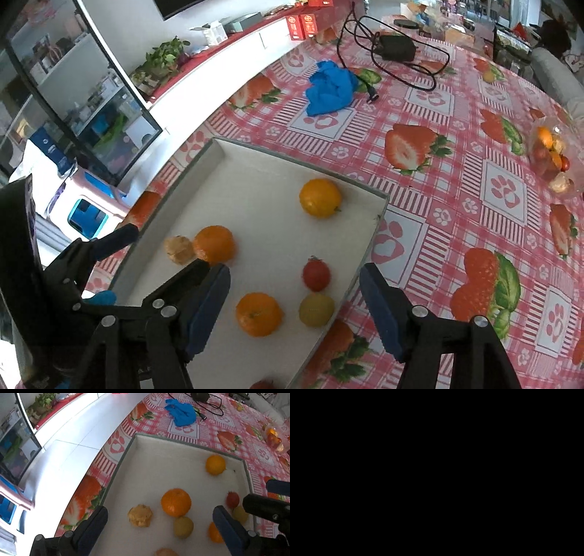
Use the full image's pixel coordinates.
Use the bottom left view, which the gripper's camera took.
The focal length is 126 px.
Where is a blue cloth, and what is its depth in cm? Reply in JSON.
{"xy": [181, 412], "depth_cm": 32.1}
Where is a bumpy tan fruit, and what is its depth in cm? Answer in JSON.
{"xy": [140, 515], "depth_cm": 13.8}
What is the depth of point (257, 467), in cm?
23.9
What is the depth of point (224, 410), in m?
0.405
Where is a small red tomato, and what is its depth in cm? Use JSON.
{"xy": [232, 499], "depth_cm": 16.6}
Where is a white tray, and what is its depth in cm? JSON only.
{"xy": [163, 462], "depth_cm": 21.6}
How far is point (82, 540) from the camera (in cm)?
6.0
